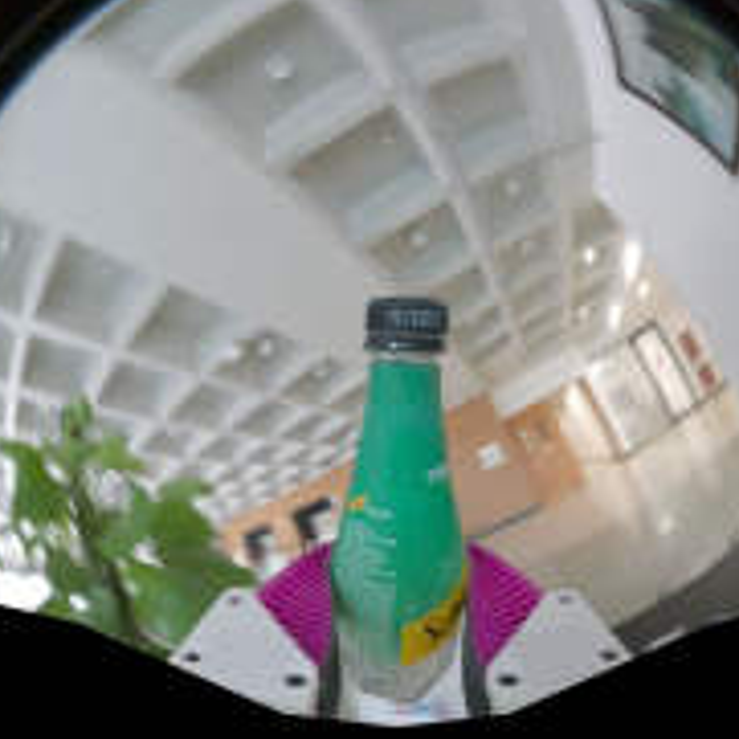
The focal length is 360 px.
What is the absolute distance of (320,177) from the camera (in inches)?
98.43

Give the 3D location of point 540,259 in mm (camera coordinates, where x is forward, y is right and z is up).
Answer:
(4278, 2271, 1546)

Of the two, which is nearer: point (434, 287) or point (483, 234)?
point (483, 234)

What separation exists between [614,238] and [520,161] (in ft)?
8.590

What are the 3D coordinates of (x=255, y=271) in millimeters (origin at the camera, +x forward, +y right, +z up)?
(2687, -917, 794)

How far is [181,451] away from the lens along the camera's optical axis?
5.006 metres

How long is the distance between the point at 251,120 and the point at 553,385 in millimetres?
7612

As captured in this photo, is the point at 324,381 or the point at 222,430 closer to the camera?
the point at 222,430

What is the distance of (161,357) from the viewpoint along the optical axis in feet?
10.476

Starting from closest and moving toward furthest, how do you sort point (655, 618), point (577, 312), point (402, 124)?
point (655, 618) → point (402, 124) → point (577, 312)

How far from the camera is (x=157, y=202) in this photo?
1.774 metres

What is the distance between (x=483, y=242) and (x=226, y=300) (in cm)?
260.5

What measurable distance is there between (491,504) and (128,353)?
6.957 metres

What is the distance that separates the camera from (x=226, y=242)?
7.655 feet

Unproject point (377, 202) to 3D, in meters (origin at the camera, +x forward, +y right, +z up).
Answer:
(2.847, 0.048, 1.450)

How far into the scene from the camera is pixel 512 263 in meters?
4.261

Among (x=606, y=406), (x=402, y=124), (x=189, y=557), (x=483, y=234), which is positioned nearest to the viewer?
(x=189, y=557)

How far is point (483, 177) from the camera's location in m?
2.638

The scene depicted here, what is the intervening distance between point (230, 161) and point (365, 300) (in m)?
2.021

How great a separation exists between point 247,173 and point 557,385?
745.5 cm

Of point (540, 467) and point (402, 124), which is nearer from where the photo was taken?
point (402, 124)

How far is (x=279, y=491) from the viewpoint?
28.175 feet

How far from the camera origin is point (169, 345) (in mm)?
3319
